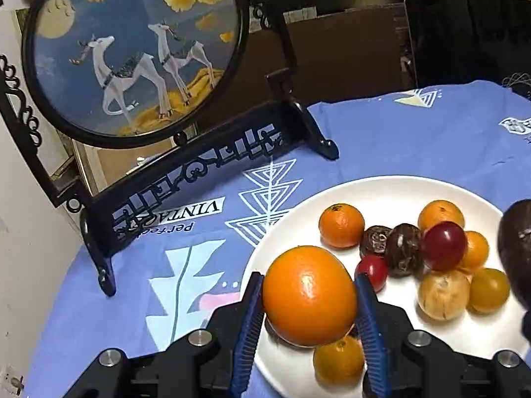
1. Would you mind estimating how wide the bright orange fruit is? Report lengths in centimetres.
3.3
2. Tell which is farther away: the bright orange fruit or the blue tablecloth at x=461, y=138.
blue tablecloth
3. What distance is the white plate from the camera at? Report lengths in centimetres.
31.5
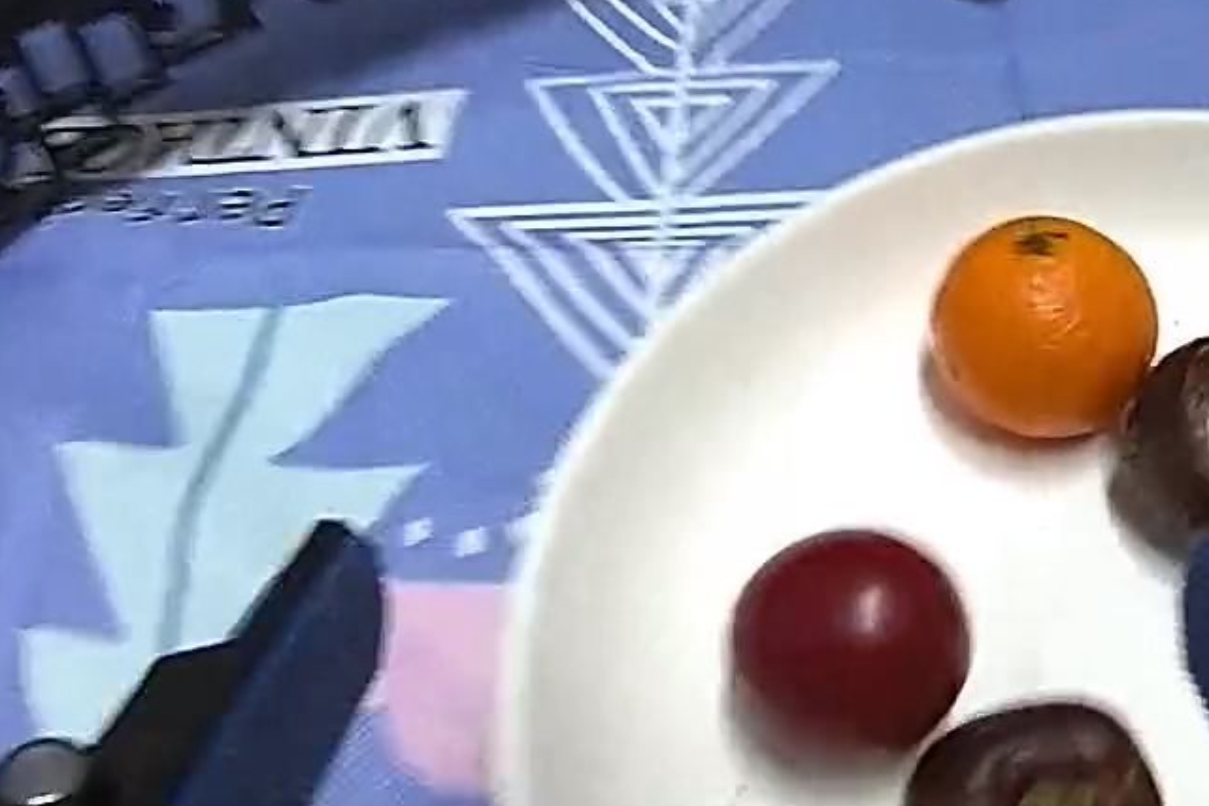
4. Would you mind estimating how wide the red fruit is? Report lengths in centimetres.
3.7
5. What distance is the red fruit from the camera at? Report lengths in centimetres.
16.5
